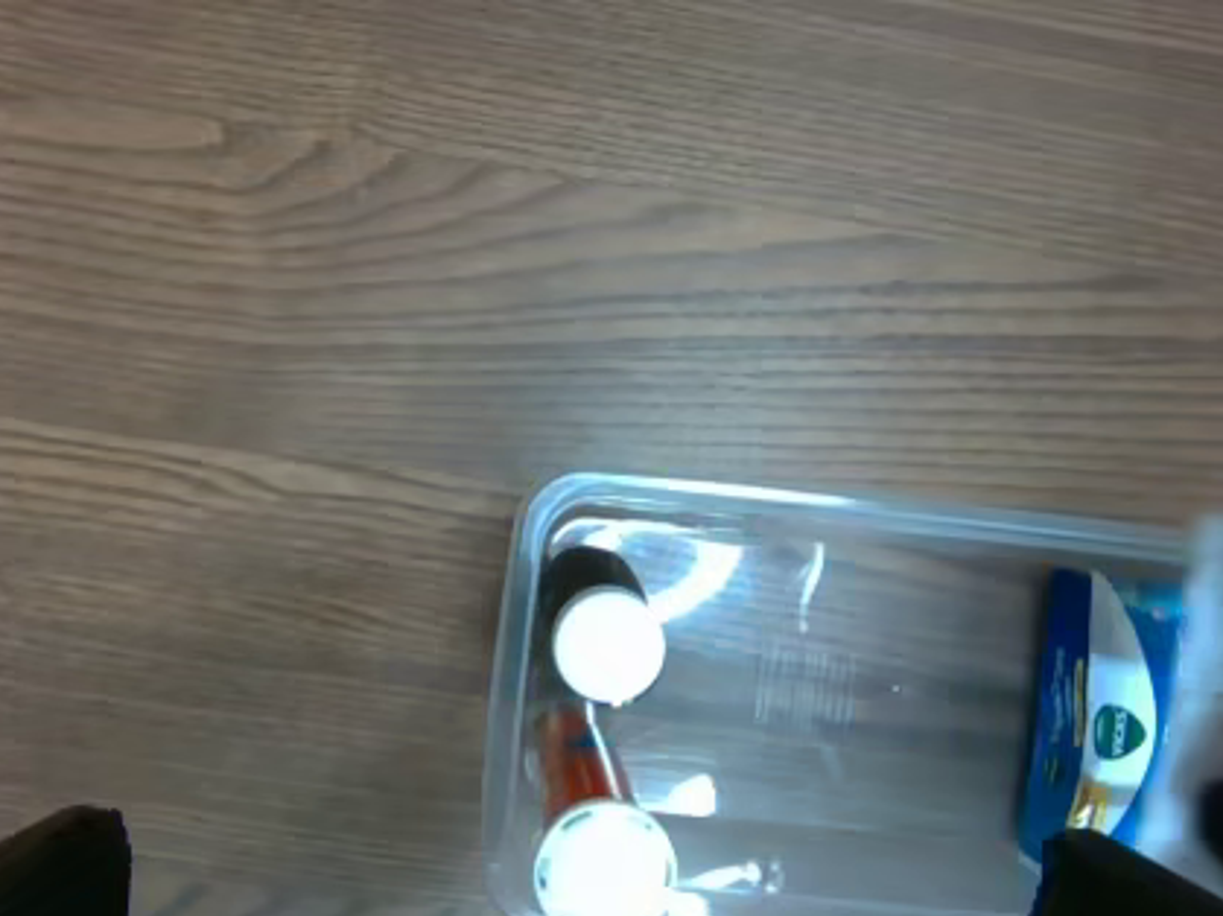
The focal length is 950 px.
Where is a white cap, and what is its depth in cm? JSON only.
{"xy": [605, 856], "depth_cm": 17.7}
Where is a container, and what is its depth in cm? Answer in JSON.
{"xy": [818, 745], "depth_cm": 37.0}
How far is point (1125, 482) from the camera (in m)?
0.380
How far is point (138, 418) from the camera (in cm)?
35.0
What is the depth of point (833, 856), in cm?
37.1
